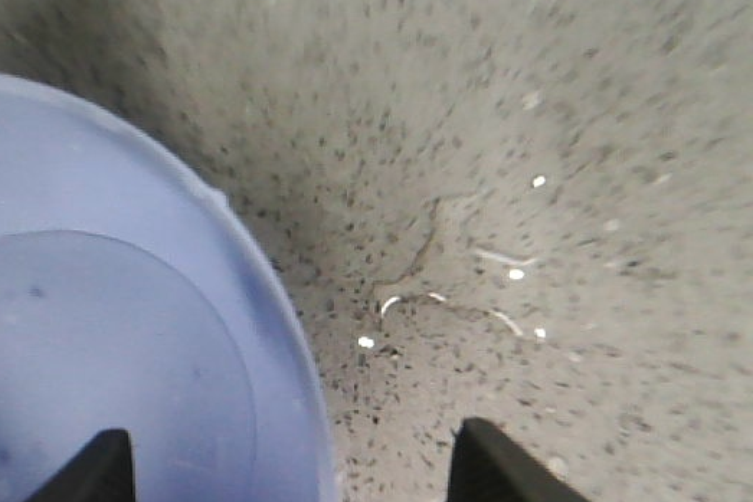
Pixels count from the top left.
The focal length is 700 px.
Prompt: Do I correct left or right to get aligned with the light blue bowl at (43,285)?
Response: left

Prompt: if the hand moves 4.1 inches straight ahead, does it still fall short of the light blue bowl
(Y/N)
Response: N

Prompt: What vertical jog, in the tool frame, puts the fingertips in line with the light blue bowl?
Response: up: 0.1 inches

